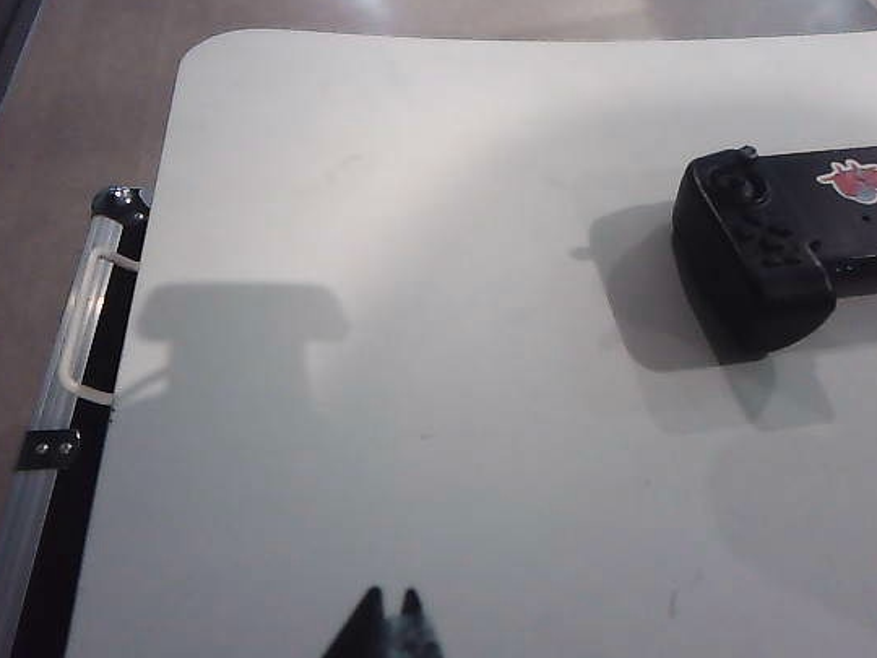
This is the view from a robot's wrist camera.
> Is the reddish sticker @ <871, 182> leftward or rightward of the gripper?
right
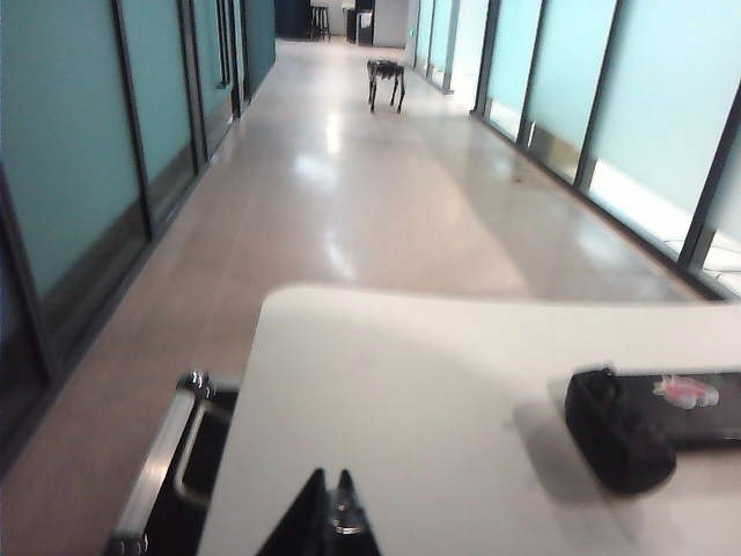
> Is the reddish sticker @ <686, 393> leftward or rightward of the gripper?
right
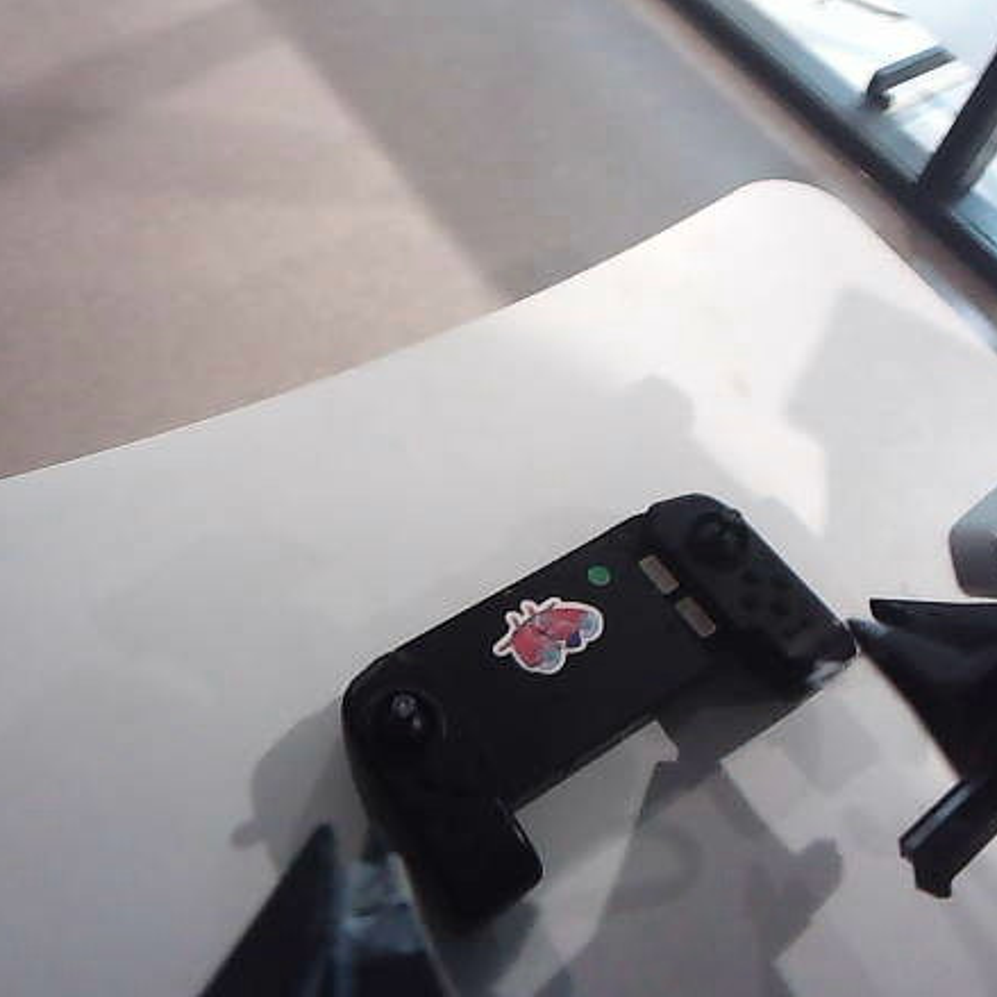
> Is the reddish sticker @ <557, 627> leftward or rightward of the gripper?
right
